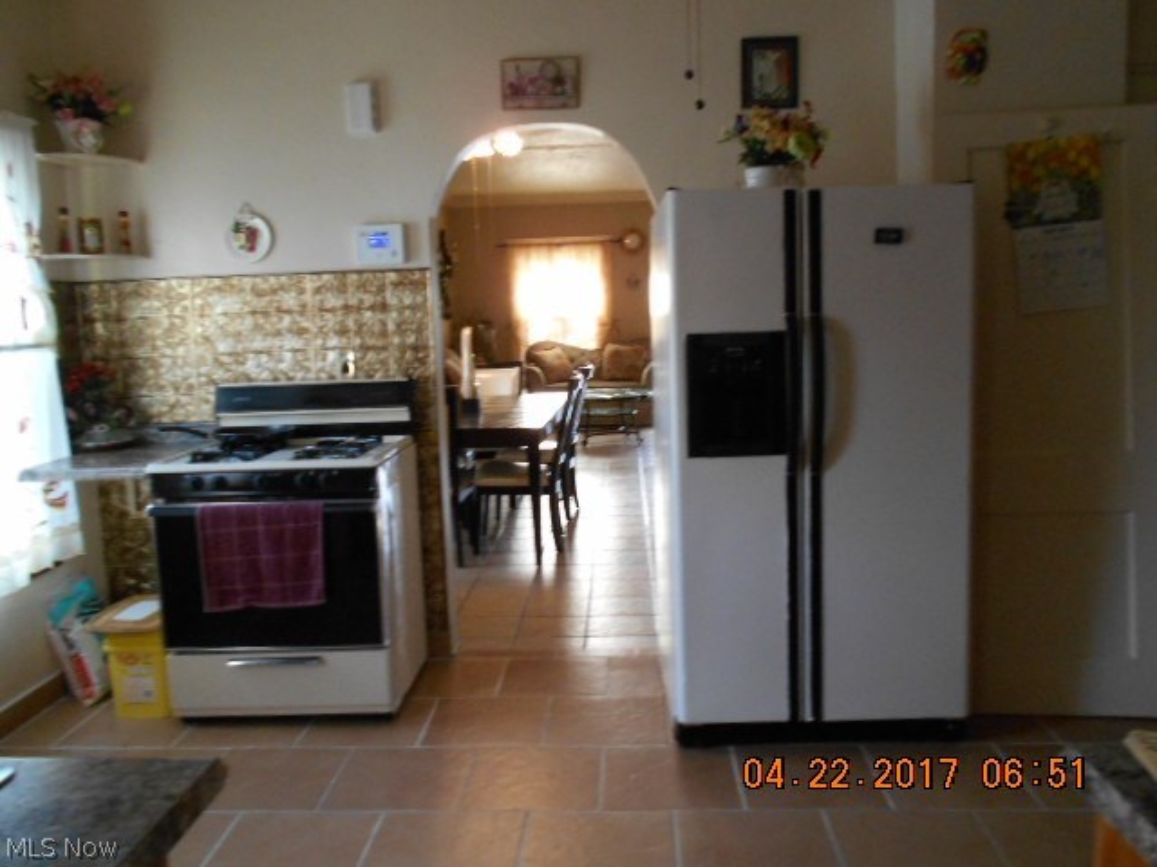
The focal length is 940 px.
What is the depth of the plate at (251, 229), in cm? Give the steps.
Edge pixels: (250, 204), (250, 261)
True size ≈ 22.6 cm
Size in pixels = 261 - 204 = 57 px
Depth = focal length * true size / size in pixels = 940 * 22.6 / 57 = 372.7 cm
